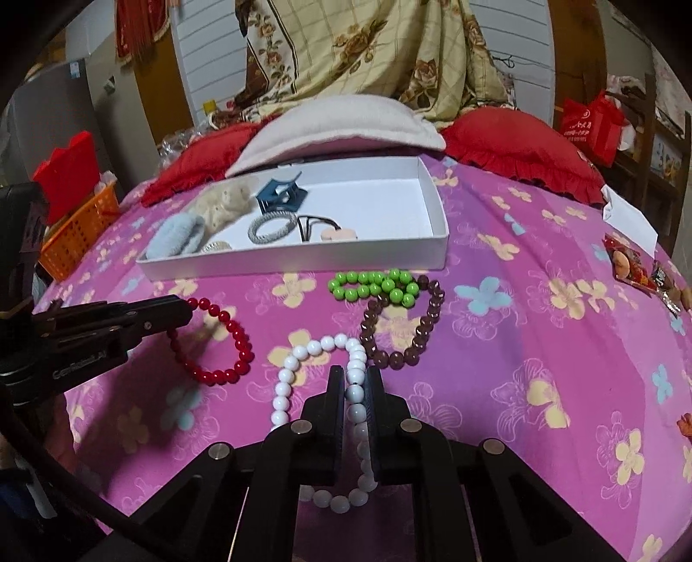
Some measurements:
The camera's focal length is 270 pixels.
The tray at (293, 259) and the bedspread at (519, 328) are 18 centimeters apart.
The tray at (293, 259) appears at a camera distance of 21 centimeters.
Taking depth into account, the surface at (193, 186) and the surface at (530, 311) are 66 centimeters apart.
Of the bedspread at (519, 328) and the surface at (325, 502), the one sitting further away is the bedspread at (519, 328).
